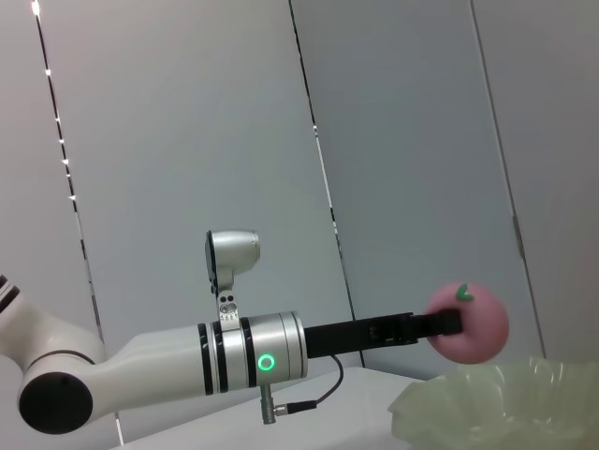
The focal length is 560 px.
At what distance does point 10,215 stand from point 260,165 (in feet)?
1.236

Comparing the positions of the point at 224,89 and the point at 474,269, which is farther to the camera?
the point at 224,89

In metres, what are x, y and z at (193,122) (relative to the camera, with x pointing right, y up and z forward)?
(-0.180, 0.166, 0.907)

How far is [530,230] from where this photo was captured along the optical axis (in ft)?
1.997

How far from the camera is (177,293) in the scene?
866 millimetres

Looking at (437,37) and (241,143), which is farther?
(241,143)

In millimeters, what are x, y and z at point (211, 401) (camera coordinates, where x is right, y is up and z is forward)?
(-144, -268, 873)

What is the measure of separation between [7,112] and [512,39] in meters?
0.660

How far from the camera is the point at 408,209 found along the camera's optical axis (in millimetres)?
793

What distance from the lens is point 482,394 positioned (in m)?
0.600

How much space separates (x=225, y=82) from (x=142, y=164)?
197 mm

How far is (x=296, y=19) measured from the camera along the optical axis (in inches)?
39.09

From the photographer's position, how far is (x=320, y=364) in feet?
3.136

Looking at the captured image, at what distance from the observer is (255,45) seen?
97.1cm

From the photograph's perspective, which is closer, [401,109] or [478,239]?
[478,239]

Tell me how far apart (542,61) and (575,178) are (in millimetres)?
118

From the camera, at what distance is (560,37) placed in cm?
53.5
